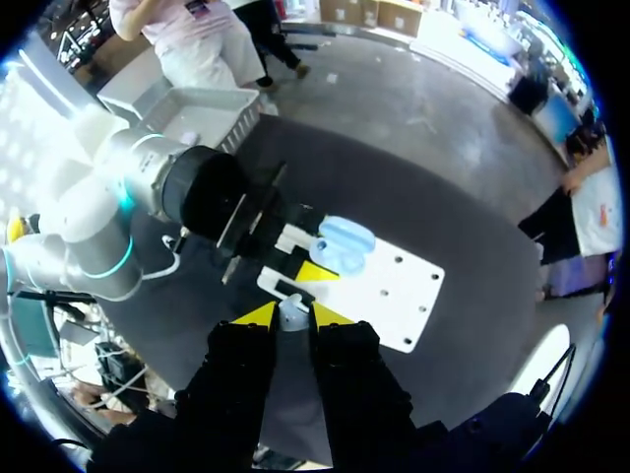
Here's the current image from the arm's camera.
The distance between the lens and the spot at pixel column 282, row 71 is 141.0 cm.
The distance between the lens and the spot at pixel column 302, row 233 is 34.6 cm.
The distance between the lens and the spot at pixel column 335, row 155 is 38.2 cm.
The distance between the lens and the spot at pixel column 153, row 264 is 36.5 cm.
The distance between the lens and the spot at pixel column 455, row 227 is 32.1 cm.
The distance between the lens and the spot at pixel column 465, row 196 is 33.1 cm.
